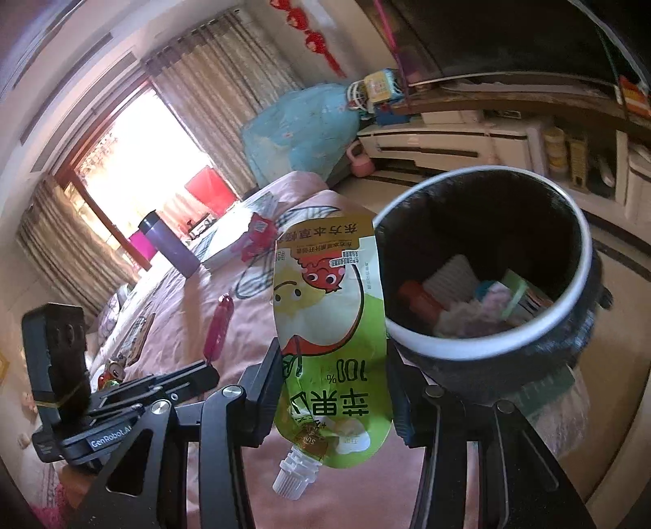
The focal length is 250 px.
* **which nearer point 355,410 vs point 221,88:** Point 355,410
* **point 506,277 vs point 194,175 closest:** Point 506,277
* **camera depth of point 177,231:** 3.309 meters
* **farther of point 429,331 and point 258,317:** Point 258,317
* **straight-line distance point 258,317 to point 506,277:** 0.280 meters
